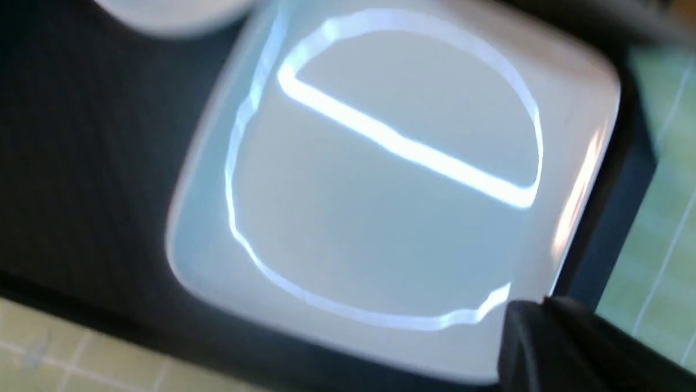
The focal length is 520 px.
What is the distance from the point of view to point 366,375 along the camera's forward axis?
1.069 ft

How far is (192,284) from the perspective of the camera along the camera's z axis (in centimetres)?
29.9

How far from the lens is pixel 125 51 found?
313mm

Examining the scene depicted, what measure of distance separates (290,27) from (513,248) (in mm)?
198

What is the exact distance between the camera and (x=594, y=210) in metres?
0.349

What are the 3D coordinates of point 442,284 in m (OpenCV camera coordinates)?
(0.060, 0.057, 0.331)

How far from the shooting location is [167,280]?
31.0 centimetres

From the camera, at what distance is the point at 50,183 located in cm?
30.2

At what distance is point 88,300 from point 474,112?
0.861 feet

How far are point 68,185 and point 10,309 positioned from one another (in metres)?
0.078

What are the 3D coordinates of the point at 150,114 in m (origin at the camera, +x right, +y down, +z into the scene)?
(-0.117, -0.049, 0.312)

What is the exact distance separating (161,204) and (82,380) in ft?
0.368

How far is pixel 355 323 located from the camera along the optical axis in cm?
32.2

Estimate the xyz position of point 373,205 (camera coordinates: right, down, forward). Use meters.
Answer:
(0.016, 0.006, 0.328)

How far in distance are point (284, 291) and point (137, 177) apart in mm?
110

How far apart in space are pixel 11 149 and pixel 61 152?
1.04 inches

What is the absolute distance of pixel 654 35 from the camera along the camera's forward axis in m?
0.294

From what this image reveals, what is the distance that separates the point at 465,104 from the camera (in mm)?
339
